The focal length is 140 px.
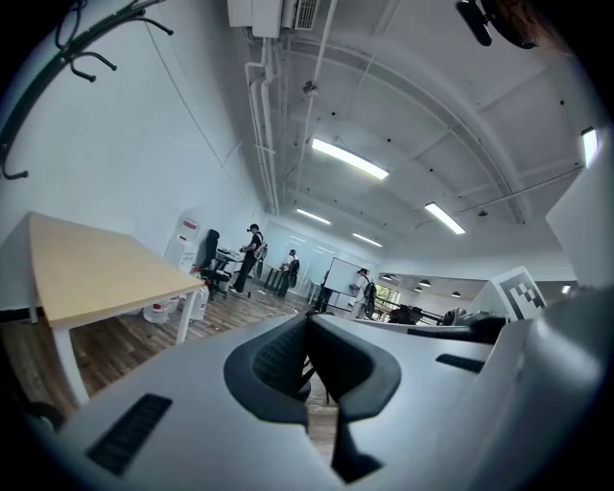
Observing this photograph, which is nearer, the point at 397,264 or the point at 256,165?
the point at 256,165

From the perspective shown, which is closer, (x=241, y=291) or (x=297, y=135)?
(x=297, y=135)

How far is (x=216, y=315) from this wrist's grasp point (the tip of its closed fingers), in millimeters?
2424

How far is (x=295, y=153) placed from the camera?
3373mm

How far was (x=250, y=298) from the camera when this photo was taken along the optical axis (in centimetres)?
316.4

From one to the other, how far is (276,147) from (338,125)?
1.333 meters

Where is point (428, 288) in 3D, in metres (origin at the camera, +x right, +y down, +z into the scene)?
(3.887, 1.410, 3.749)

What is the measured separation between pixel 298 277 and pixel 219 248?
8.541ft

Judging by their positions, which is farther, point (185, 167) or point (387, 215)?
point (387, 215)

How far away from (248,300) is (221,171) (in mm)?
2663

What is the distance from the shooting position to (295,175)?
4149mm

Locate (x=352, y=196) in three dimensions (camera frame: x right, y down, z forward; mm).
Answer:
(1366, -1444, 4116)

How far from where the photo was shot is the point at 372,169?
2.103 metres

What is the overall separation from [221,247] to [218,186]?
1477 millimetres

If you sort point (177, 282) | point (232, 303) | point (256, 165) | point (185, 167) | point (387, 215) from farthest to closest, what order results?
1. point (387, 215)
2. point (256, 165)
3. point (232, 303)
4. point (185, 167)
5. point (177, 282)

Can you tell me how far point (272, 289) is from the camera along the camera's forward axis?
4.547m

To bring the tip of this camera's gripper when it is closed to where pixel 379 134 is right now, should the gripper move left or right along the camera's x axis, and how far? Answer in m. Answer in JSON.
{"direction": "right", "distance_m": 1.292}

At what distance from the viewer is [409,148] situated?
204.9 centimetres

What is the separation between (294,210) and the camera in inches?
199.29

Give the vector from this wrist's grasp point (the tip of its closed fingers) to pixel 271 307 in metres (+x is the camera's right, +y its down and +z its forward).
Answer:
(-0.810, 1.404, 3.029)

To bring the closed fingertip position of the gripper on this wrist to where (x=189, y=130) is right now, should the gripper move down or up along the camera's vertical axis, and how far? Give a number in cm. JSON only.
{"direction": "up", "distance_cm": 137.2}

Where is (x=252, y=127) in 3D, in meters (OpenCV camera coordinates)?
(-1.027, -2.235, 2.226)

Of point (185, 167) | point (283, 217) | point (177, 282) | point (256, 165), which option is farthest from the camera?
point (283, 217)

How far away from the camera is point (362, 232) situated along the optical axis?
4979 mm

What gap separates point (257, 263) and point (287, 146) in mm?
2933

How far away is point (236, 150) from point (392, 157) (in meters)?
2.987

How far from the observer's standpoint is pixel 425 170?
227.9 centimetres
